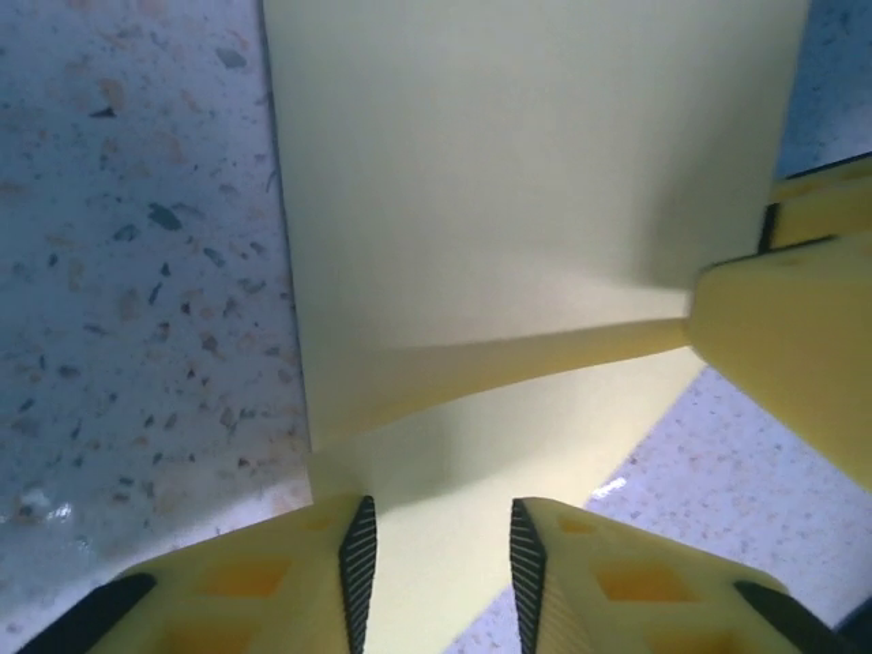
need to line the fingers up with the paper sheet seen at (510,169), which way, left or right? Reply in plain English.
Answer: My answer: right.
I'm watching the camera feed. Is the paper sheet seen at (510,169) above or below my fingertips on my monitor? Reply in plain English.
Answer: The paper sheet seen at (510,169) appears above the fingertips in the picture.
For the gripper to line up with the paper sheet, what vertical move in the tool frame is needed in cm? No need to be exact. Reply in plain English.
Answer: I'd say 5 cm up.
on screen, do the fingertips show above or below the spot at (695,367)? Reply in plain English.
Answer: In the frame, the fingertips are below the spot at (695,367).
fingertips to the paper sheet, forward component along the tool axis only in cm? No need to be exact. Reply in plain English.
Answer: 5 cm or so.
